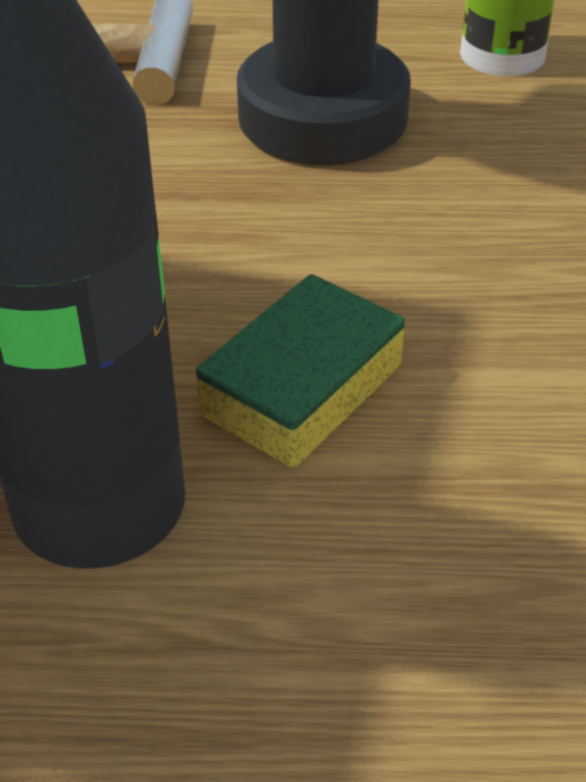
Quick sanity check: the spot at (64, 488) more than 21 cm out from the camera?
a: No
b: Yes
b: Yes
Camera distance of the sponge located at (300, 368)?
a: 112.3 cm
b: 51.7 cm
b: 51.7 cm
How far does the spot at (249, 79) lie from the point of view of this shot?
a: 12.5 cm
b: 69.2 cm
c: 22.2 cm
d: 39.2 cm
b: 69.2 cm
